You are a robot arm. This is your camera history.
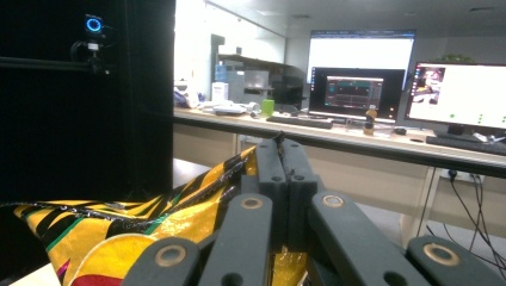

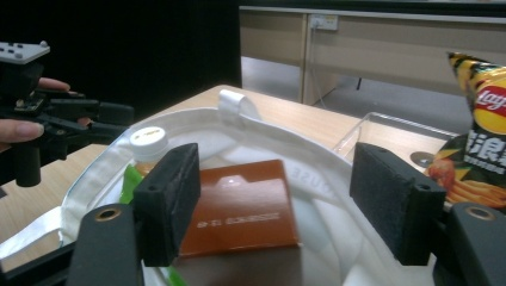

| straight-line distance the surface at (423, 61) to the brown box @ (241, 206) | 1.56m |
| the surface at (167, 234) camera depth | 0.07m |
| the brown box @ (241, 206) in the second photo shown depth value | 0.11m |
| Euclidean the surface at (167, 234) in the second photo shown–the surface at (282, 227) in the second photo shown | 0.05m |
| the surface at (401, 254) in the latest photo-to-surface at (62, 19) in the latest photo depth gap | 0.95m |
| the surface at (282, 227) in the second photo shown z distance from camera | 0.10m |
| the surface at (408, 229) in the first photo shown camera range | 1.54m |
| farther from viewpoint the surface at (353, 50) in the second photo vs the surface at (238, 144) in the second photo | The surface at (353, 50) in the second photo |
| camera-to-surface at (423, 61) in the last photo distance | 1.32m |
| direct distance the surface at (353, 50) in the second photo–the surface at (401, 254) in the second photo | 1.63m |
